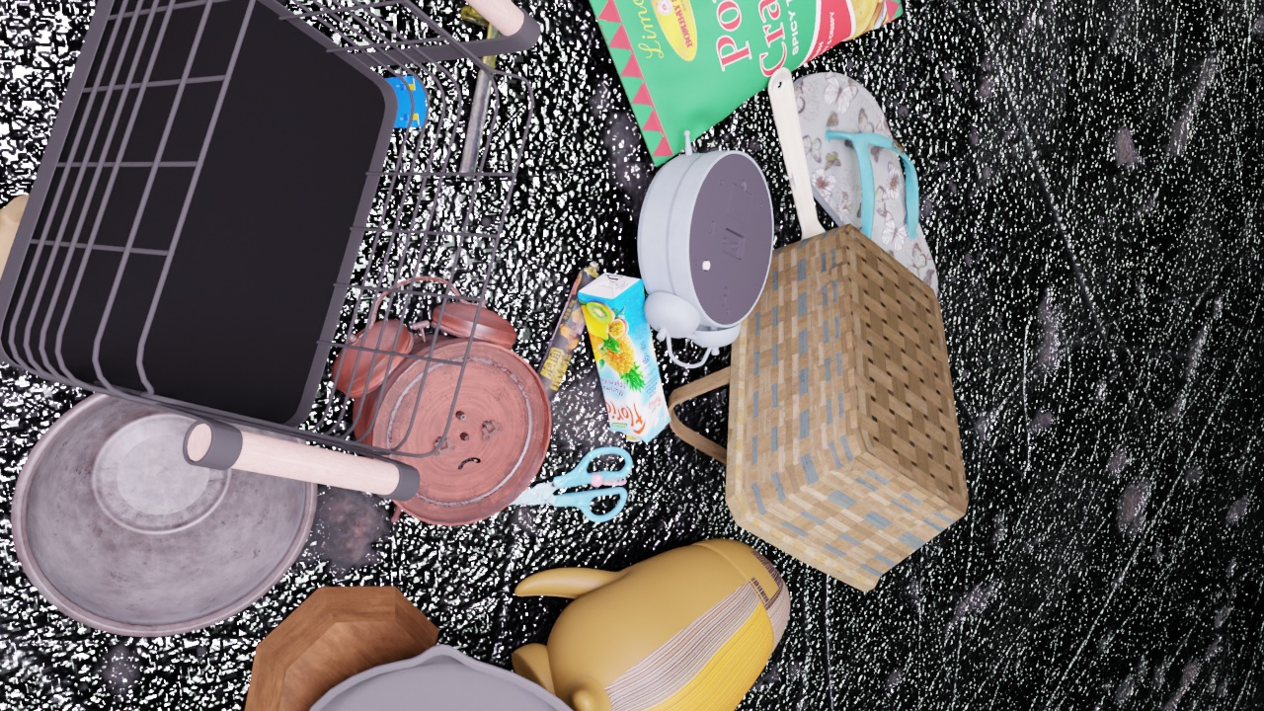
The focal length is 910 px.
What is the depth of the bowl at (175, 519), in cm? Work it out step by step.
Endpoints: (11, 515), (314, 515)
Physical size ≈ 16.9 cm
Size in pixels = 314 − 11 = 303 px
Depth = focal length × physical size / size in pixels = 910 × 16.9 / 303 = 50.8 cm
